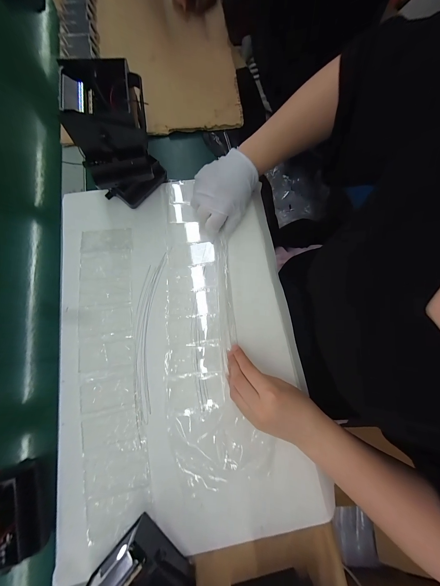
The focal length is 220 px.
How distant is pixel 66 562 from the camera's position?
26.6cm

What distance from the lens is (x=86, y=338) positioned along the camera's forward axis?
0.336m

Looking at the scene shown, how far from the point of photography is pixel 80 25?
0.471 m

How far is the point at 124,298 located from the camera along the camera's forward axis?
350 millimetres

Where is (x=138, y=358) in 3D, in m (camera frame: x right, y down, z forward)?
(-0.121, 0.098, 0.328)

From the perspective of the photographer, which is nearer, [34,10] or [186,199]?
[186,199]

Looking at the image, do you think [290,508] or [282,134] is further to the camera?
[282,134]

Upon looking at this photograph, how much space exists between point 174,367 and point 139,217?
10.29 inches

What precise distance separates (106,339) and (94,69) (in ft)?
1.153

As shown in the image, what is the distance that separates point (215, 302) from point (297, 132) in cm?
29.4

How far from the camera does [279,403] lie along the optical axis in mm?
260

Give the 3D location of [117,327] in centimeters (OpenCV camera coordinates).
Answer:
(-15.9, 5.4, 34.1)

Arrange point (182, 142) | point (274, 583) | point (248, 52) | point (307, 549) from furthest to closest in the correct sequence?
point (248, 52) → point (182, 142) → point (307, 549) → point (274, 583)

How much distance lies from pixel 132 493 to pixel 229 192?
434mm

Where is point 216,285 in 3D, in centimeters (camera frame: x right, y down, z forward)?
(-0.6, -1.2, 35.3)

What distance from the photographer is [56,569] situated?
10.36 inches

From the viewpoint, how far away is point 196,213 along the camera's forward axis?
36.4 centimetres

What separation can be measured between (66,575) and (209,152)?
655 millimetres

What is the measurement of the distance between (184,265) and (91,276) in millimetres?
152

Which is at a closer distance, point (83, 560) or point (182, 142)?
point (83, 560)

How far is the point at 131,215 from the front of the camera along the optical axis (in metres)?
0.386

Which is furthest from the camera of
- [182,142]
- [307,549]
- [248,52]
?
[248,52]

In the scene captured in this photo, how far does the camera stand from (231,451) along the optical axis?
11.33 inches
